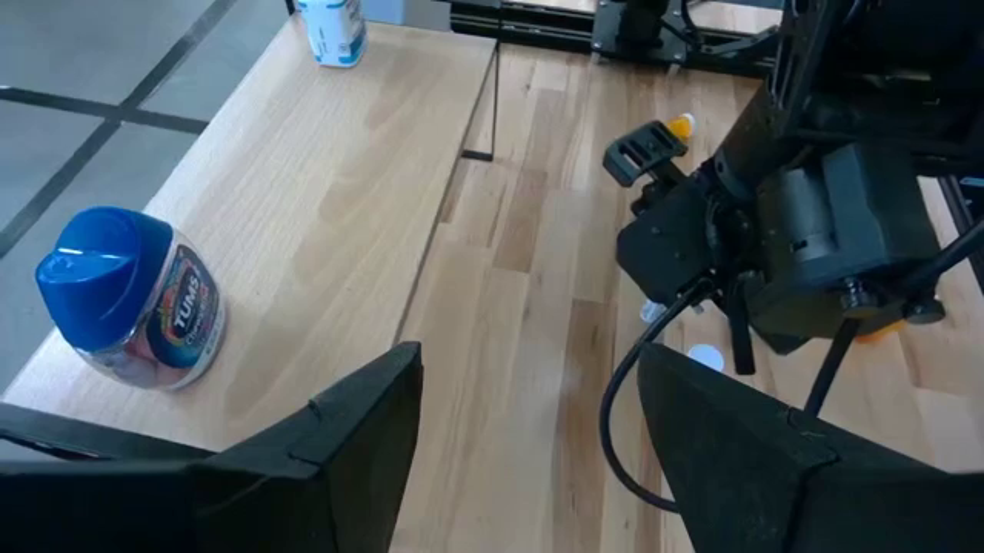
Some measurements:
To be horizontally centred in the photo, the blue label at pixel (182, 317) would need to move right.
The blue-lidded jar at pixel (128, 286) reaches the blue label at pixel (182, 317) after moving, by the camera's directions, 0.4 centimetres to the right, 1.5 centimetres down and 3.0 centimetres forward.
